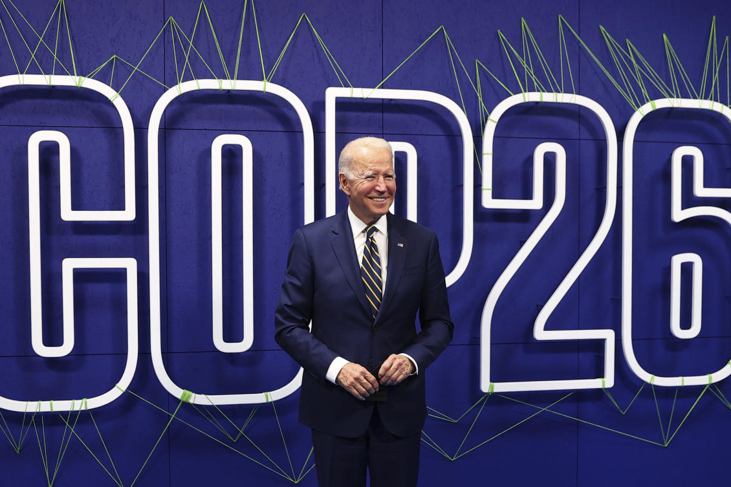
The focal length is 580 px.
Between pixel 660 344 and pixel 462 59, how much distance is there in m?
1.76

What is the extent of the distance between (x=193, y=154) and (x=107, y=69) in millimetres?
524

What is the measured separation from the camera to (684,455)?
10.1 ft

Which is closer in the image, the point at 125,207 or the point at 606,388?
the point at 125,207

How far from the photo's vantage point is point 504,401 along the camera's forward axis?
2.89m

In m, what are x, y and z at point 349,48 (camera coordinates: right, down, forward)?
(-0.07, -0.92, 2.71)

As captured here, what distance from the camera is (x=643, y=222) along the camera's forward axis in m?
2.96

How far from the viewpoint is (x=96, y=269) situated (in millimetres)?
2546

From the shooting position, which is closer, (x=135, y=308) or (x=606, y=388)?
(x=135, y=308)

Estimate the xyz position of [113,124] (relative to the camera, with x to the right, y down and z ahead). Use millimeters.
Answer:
(-1116, -527, 2545)

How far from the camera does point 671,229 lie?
2.99 m

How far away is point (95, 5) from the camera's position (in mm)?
2524

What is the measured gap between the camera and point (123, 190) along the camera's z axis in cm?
255

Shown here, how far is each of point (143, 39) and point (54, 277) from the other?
112 cm

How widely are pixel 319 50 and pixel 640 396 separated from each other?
7.73 ft

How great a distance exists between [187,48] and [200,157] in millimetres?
489

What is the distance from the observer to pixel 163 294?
8.57ft

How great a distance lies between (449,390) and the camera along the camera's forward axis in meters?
2.84

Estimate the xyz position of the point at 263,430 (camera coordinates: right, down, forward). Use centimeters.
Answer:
(-47, 87, 270)

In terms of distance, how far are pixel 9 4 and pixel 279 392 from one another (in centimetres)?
205
